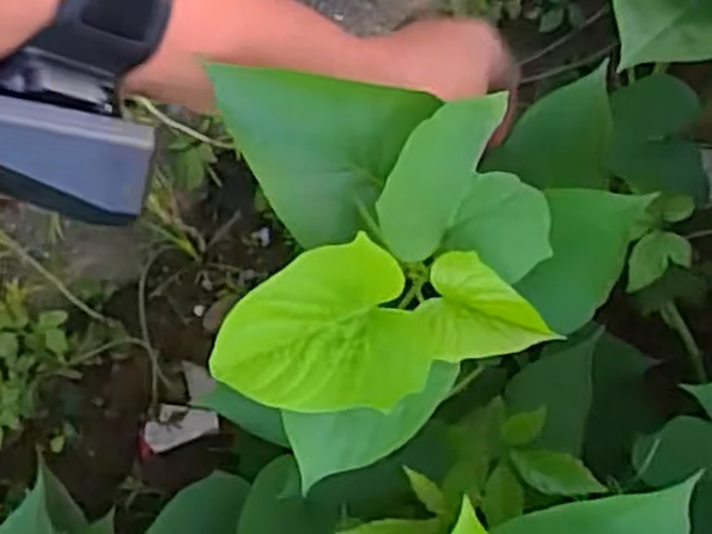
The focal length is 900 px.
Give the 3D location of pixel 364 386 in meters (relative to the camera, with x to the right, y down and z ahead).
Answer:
(0.003, 0.039, 0.294)

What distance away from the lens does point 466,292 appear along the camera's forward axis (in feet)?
0.994

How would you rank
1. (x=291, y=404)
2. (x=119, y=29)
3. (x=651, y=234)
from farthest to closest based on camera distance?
1. (x=651, y=234)
2. (x=291, y=404)
3. (x=119, y=29)

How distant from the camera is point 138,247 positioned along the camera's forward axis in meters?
0.593

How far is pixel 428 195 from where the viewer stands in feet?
0.989

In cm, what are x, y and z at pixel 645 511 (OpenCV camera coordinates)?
(9.0, 7.6, 28.7)

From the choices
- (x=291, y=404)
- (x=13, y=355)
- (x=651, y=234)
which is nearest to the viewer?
(x=291, y=404)

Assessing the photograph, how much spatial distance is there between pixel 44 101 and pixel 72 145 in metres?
0.016

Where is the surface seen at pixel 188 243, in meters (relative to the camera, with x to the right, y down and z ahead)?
(-0.106, -0.015, 0.568)

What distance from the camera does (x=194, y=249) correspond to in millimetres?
571

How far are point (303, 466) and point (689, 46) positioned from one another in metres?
0.226

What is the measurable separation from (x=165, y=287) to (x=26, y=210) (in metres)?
0.114

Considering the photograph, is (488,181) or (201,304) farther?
(201,304)

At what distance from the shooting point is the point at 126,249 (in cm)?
59.6

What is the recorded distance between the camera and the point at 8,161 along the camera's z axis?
0.871 ft

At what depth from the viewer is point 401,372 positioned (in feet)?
0.965

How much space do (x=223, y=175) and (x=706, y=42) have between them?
0.320 m

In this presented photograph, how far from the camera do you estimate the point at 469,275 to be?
0.299 meters

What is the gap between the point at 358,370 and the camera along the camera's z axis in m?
0.295

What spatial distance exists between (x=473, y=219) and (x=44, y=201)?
139mm

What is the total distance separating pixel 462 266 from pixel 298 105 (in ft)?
0.248

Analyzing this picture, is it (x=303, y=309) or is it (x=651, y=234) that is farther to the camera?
(x=651, y=234)

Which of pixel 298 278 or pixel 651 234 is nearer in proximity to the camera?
pixel 298 278
